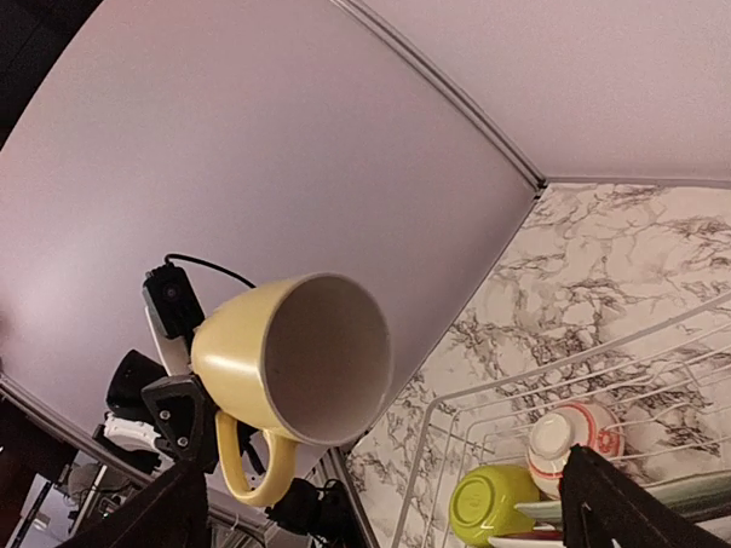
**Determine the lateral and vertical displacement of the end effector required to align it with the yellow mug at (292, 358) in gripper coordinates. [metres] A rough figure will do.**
The gripper should go 0.04 metres to the left and 0.04 metres down.

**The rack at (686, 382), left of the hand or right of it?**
Should be right.

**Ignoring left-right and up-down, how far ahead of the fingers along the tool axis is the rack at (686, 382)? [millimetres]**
Roughly 198 millimetres.

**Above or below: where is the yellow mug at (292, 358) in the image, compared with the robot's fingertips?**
The yellow mug at (292, 358) appears above the robot's fingertips in the image.

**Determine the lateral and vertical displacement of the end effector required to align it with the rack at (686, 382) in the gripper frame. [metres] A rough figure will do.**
The alignment correction needed for the rack at (686, 382) in the tool frame is 0.33 metres to the right and 0.17 metres down.

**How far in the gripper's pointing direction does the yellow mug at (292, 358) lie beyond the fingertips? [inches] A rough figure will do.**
4 inches from the fingertips.

